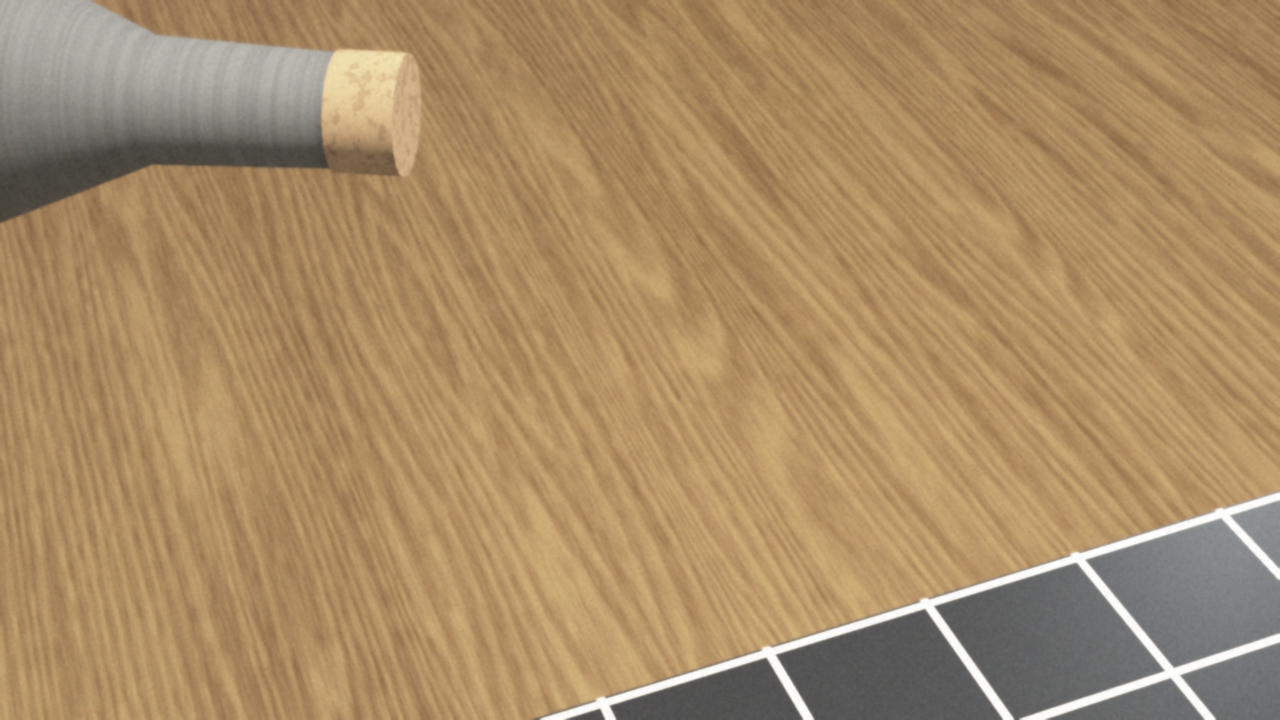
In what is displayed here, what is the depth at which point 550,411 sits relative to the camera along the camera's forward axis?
2155 millimetres

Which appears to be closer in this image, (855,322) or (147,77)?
(147,77)

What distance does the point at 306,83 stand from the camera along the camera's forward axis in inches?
18.09

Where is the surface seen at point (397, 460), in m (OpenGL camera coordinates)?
(-0.263, -0.109, -2.097)

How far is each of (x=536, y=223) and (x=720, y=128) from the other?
1.070ft

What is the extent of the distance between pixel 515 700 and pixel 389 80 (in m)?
1.414

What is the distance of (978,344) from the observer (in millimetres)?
2225

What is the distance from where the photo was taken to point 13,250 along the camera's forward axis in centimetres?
244.8

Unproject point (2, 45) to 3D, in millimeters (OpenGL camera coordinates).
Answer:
(-150, 74, -454)

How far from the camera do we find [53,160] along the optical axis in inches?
18.26

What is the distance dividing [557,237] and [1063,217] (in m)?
0.635

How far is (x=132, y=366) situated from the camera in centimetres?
224.7

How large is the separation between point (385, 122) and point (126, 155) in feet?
0.217

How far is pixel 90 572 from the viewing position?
1.974 m

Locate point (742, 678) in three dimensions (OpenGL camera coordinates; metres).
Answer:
(0.032, -0.101, -0.612)

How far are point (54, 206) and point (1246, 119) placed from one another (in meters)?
1.586

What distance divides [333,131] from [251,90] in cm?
2.2

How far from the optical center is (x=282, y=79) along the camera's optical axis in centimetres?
46.0

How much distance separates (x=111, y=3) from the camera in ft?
9.782
